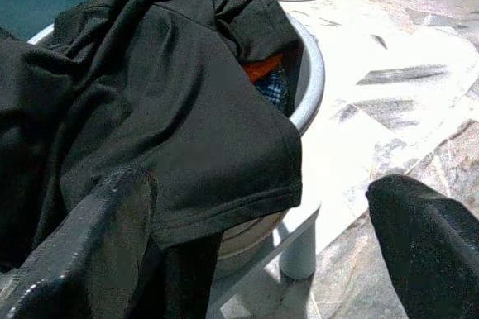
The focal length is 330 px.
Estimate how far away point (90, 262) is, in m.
0.060
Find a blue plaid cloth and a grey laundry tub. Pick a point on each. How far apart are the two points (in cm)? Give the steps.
Blue plaid cloth: at (272, 85), depth ≈ 34.9 cm
Grey laundry tub: at (304, 62), depth ≈ 33.5 cm
Difference in the image plane ≈ 3.6 cm
Depth difference = 34.9 - 33.5 = 1.4 cm
Straight-line distance = √(difference in the image plane² + depth difference²) = √(3.6² + 1.4²) = 3.9 cm
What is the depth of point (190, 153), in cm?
24.2
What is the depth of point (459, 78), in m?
1.109
